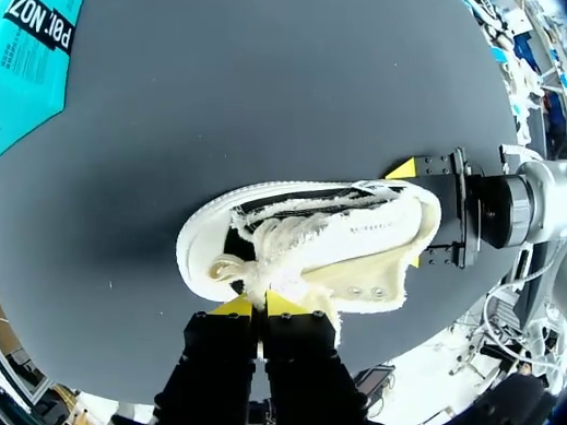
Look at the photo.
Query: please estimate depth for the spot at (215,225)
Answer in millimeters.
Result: about 185 mm
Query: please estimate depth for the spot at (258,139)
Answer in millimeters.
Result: about 217 mm
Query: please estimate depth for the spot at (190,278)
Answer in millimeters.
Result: about 193 mm
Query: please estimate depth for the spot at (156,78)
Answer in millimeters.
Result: about 191 mm
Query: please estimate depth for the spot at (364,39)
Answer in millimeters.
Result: about 221 mm
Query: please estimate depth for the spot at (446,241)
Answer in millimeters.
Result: about 276 mm
